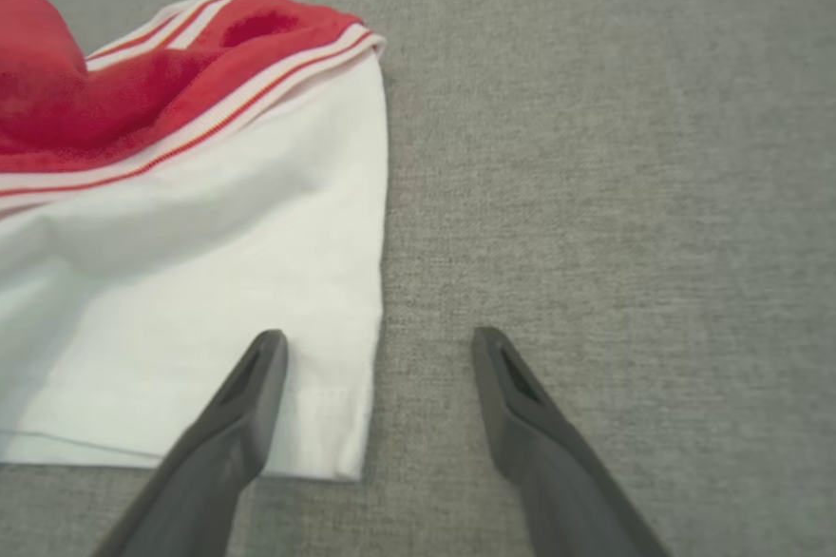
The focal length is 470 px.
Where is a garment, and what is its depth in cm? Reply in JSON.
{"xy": [51, 215], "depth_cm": 10.8}
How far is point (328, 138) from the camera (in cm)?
12.5
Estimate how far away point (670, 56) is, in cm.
13.0
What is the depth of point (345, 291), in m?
0.112
